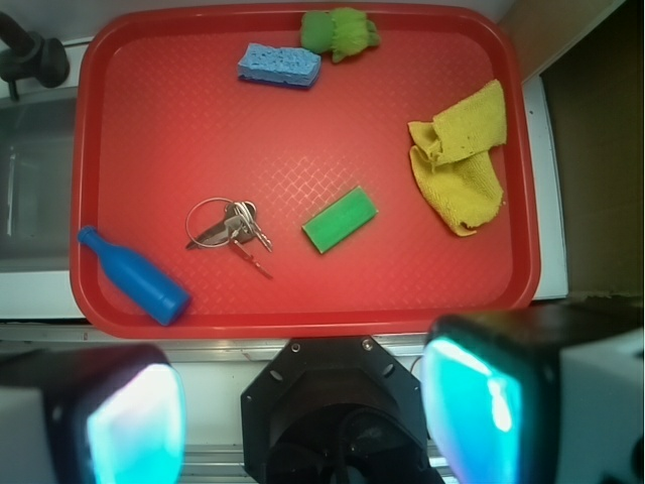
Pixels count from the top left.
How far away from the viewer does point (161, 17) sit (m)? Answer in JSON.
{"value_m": 0.292}

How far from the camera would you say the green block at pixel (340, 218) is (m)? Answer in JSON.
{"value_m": 0.278}

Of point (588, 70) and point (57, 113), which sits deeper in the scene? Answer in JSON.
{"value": "point (57, 113)"}

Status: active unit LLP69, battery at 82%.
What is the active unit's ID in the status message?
LLP69

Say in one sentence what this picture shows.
A gripper's view looks down on a red tray holding a few small household items, including keys, a cloth and a blue bottle.

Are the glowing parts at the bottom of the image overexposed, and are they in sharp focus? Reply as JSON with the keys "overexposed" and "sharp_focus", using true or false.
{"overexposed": true, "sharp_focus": false}

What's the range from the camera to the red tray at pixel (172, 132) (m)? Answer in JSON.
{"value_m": 0.297}

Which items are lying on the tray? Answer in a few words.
Sponge, green toy-like item, yellow cloth, keys, green block, blue bottle

